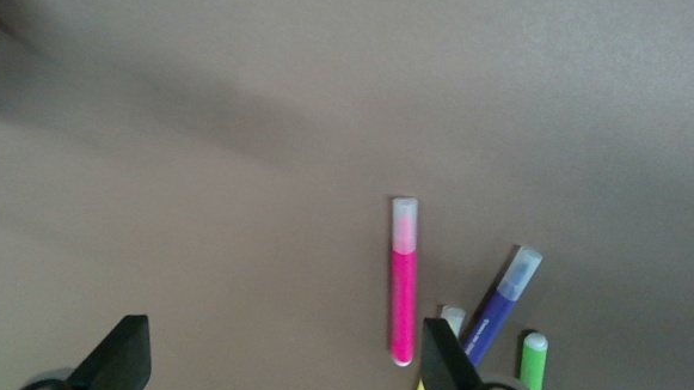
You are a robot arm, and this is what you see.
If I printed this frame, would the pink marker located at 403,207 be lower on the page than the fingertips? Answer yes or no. No.
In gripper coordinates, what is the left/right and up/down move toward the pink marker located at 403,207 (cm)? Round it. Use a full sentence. The alignment correction needed for the pink marker located at 403,207 in the end effector's frame is 7 cm right and 3 cm up.
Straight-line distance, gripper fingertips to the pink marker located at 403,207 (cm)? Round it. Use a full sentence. From the fingertips, the distance to the pink marker located at 403,207 comes to 16 cm.
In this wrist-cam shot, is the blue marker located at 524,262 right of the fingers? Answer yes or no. Yes.
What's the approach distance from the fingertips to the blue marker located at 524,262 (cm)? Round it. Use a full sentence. Moving straight along its axis, the tool tip reaches the level of the blue marker located at 524,262 after 14 cm.
